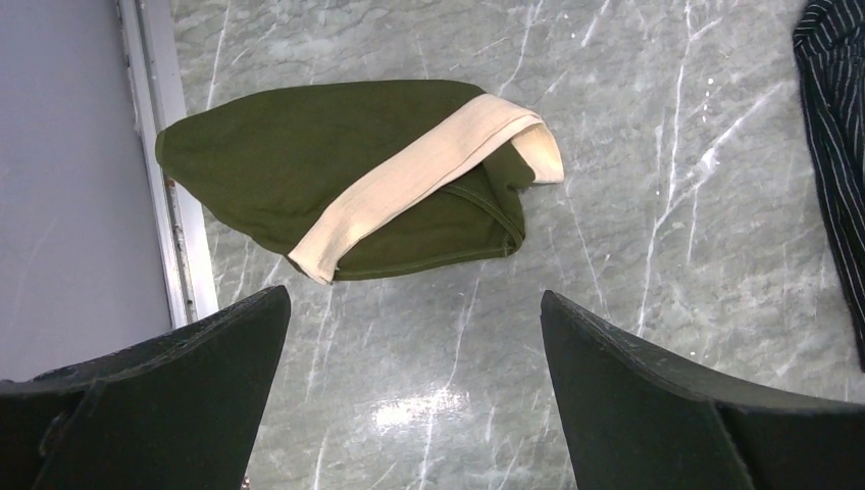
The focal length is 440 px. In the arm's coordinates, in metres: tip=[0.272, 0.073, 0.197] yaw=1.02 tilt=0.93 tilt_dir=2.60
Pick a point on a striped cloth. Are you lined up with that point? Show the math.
Striped cloth: pixel (827, 35)
Going straight down, the gripper lands at: (427, 282)
Gap right in the picture ≈ 0.292 m
Gap up in the picture ≈ 0.184 m
Picture right, in the arm's axes = (cos(yaw), sin(yaw)) = (cos(1.02), sin(1.02)) = (0.523, 0.852)
Picture up, in the arm's axes = (-sin(yaw), cos(yaw)) = (-0.852, 0.523)
Move = gap right · picture right + gap up · picture up = 0.292 · (0.523, 0.852) + 0.184 · (-0.852, 0.523) = (-0.004, 0.345) m
Target = tip + move = (0.272, 0.073) + (-0.004, 0.345) = (0.268, 0.418) m
Length of the move = √((-0.004)² + 0.345²) = 0.345 m
Lined up (within 0.02 m)? 0.345 ≥ 0.02, so no
